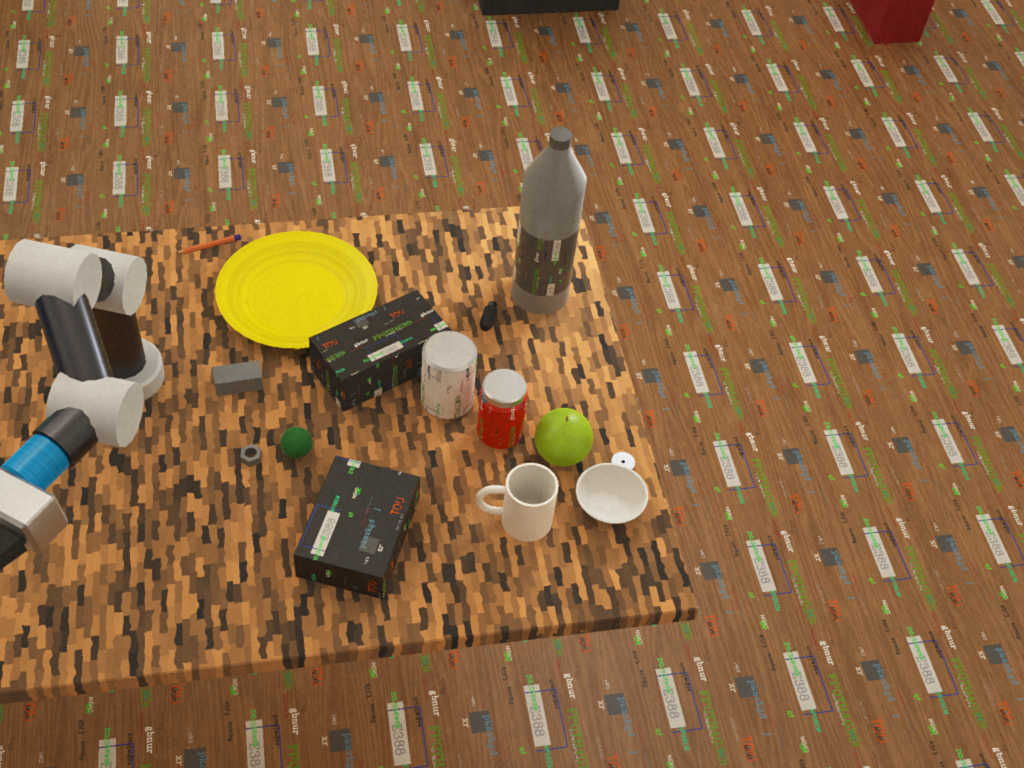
The breadth of the box at 374,349 is about 0.11 m.
The longest visible dimension of the box at 374,349 is 0.19 m.
To fit around the mug, the fingers should spread 0.09 m.
